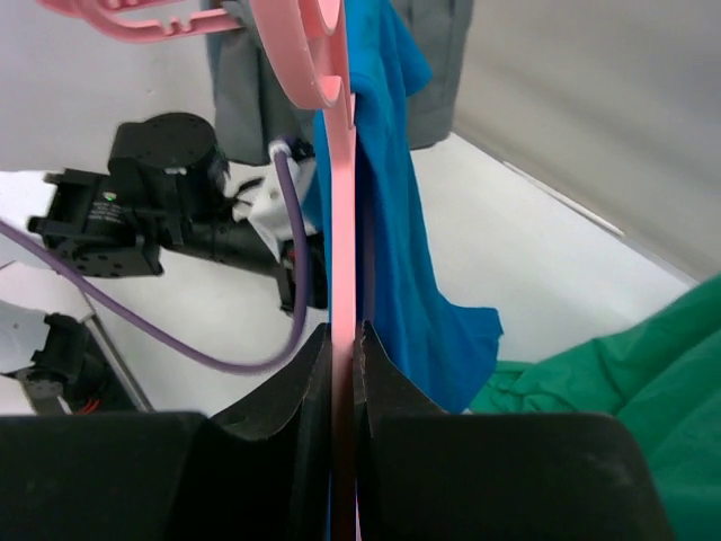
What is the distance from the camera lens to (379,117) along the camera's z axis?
167mm

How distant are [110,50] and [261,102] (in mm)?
396

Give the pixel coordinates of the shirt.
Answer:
(394, 214)

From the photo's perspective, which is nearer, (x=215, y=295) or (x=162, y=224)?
(x=162, y=224)

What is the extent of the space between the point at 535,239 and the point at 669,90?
10.42 inches

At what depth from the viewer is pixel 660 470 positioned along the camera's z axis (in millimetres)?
378

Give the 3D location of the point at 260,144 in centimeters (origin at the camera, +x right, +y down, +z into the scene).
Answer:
(-10.2, -12.8, 44.3)

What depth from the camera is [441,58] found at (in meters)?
0.437

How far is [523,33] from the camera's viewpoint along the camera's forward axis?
65.8cm

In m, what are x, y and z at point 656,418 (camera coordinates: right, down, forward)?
(0.295, 0.146, 0.442)

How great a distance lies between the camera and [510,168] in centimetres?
81.0

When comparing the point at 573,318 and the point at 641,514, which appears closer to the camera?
the point at 641,514

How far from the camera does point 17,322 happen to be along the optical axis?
1.598ft

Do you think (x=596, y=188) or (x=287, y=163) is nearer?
(x=287, y=163)

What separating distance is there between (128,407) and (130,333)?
0.393 feet

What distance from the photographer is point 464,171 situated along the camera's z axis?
0.809m

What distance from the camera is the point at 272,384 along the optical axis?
9.2cm

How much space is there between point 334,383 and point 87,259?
318 millimetres
